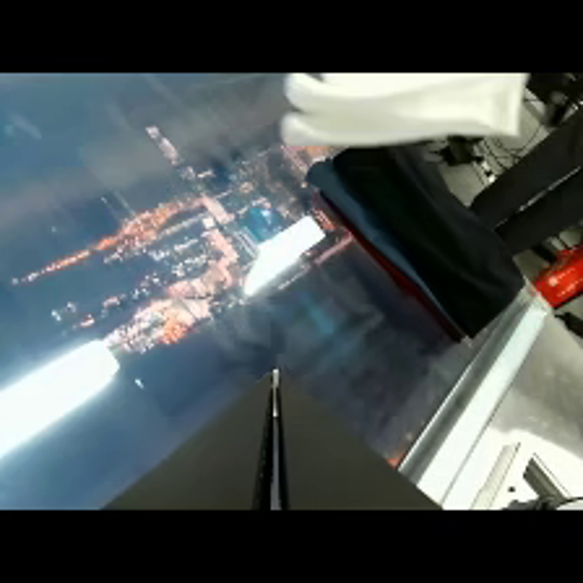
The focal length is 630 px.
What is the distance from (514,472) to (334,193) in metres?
0.467

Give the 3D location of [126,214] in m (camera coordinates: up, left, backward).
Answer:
(0.101, 0.169, -0.726)

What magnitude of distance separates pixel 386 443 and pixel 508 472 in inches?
8.01

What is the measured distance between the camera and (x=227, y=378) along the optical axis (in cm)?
69.4

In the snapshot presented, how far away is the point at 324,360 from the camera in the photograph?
30.97 inches

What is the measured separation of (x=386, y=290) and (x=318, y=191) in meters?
0.180

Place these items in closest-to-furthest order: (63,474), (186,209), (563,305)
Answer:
(63,474), (186,209), (563,305)

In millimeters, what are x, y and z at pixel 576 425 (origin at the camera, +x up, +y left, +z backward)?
(-204, -502, -1029)

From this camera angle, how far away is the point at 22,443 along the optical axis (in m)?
0.543

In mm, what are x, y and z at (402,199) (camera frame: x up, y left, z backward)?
(153, -195, -934)

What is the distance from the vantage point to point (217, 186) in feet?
2.732

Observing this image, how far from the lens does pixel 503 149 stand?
128.46 inches

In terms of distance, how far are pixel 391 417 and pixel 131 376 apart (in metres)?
0.351

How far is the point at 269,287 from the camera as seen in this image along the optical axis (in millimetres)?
795

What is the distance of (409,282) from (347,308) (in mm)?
144

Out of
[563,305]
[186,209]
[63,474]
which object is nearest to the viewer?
[63,474]

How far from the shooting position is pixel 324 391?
762 mm

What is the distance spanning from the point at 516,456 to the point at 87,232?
0.653 meters

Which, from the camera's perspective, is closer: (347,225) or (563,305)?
(347,225)

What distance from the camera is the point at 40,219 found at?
2.164 feet

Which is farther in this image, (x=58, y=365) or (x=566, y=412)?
(x=566, y=412)

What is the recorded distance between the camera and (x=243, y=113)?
94.2 centimetres

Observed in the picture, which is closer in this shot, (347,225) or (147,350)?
(147,350)
